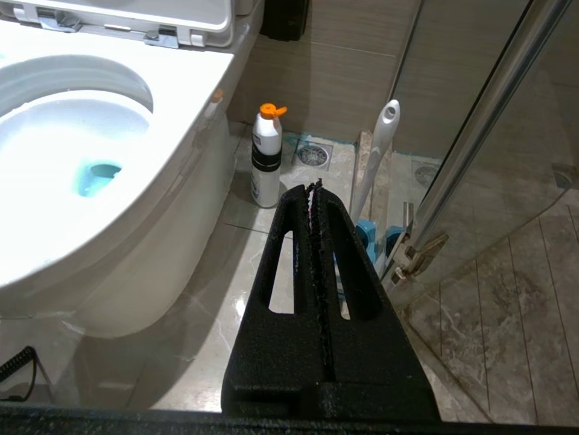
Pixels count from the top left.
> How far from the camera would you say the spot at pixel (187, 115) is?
Approx. 52cm.
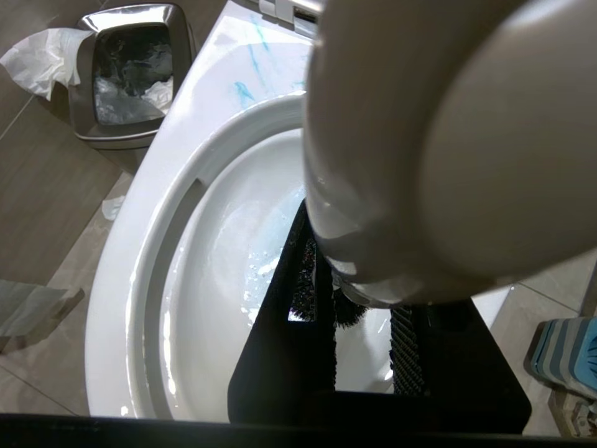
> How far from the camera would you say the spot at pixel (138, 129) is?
Approx. 57cm.
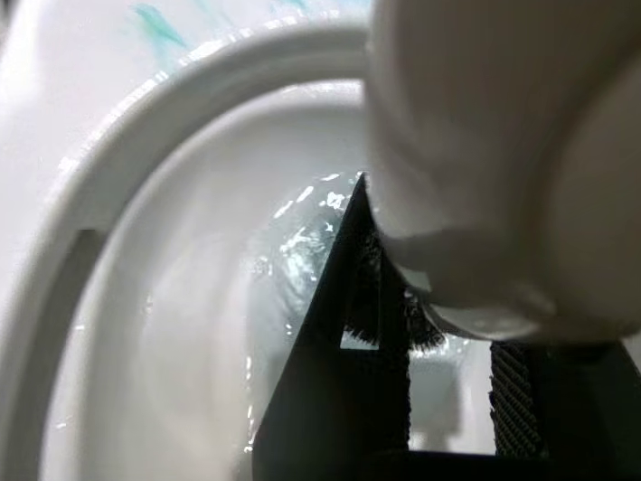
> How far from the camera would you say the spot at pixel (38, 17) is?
Approx. 27cm.
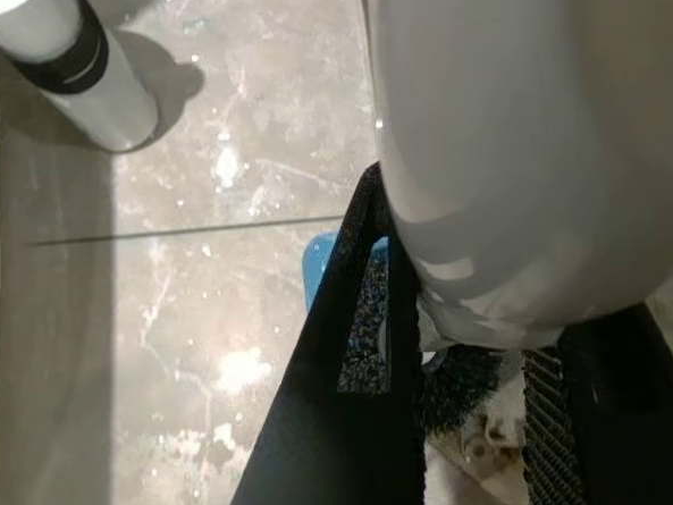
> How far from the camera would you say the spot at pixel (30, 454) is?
Approx. 56cm.
